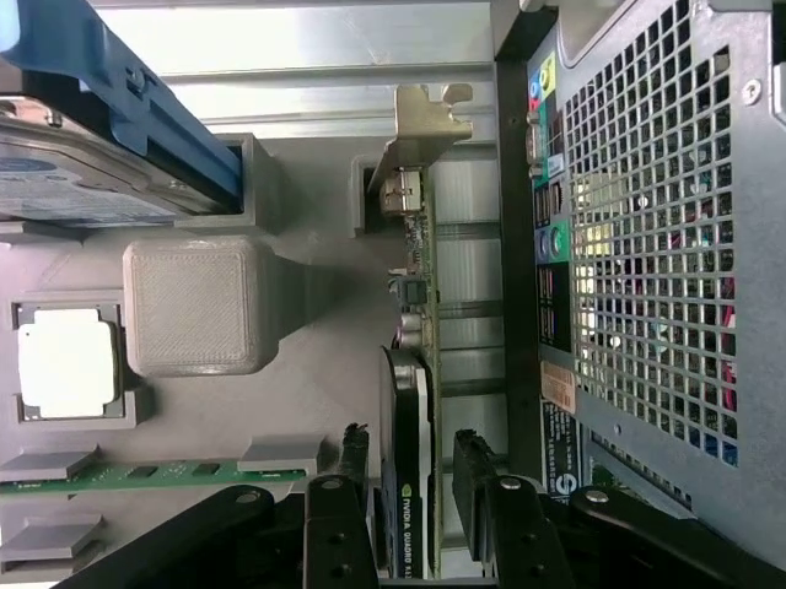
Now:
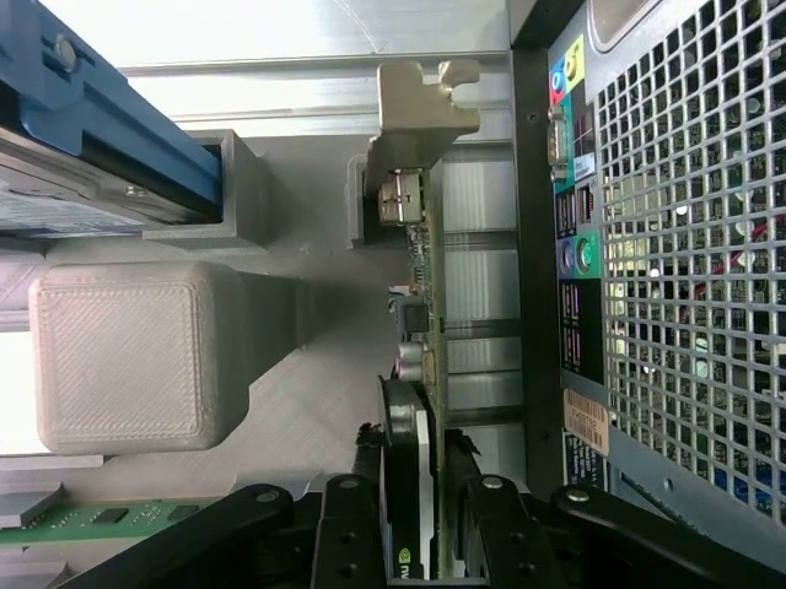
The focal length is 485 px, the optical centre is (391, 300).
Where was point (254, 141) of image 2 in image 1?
[268, 143]
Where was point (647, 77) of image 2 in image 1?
[601, 91]
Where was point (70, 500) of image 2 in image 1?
[105, 459]
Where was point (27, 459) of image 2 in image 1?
[69, 422]
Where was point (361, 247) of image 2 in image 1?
[362, 236]
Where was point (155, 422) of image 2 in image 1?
[215, 351]
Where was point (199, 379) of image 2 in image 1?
[247, 320]
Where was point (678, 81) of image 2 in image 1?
[622, 96]
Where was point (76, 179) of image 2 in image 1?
[135, 175]
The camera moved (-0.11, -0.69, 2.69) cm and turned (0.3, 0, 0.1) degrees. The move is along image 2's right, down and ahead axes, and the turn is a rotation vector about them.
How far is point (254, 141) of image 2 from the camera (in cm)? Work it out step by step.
Same point in image 1: (268, 143)
Lens distortion: small
Without the rotation = (268, 143) rotated by (-0.3, 0, -0.1) degrees = (268, 146)
Disparity in x = 268 − 254 = 14 px
Pixels from centre = 268 − 391 = -123 px
Depth = (focal length × move right − pixels from centre × move ahead) ÷ disparity = (485 × (-0.11) − (-123) × 2.69) ÷ 14 = (-53.35 − (-330.87)) ÷ 14 = 277.52 ÷ 14 = 19.8 cm
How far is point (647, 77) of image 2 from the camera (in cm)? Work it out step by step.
Same point in image 1: (601, 91)
Lens distortion: small
Without the rotation = (601, 91) rotated by (-0.3, 0, -0.1) degrees = (600, 94)
Disparity in x = 600 − 647 = -47 px
Pixels from centre = 600 − 391 = 209 px
Depth = (focal length × move right − pixels from centre × move ahead) ÷ disparity = (485 × (-0.11) − 209 × 2.69) ÷ (-47) = (-53.35 − 562.21) ÷ (-47) = -615.56 ÷ (-47) = 13.1 cm
